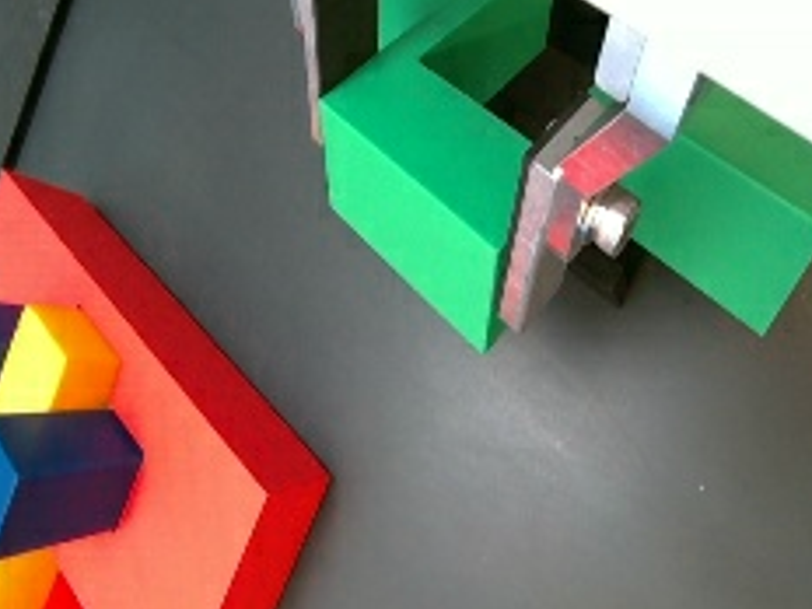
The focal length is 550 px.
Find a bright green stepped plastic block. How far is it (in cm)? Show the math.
Location: (418, 169)
Opposite edges: (322, 104), (523, 136)
Size in pixels = sqrt((523 - 322)**2 + (136 - 104)**2) = 204 px
Real size ~ 5.7 cm
Distance from the camera = focal length * real size / size in pixels = 550 * 5.7 / 204 = 15.4 cm
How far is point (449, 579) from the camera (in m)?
0.239
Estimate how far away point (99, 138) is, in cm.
36.0
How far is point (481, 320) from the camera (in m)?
0.144
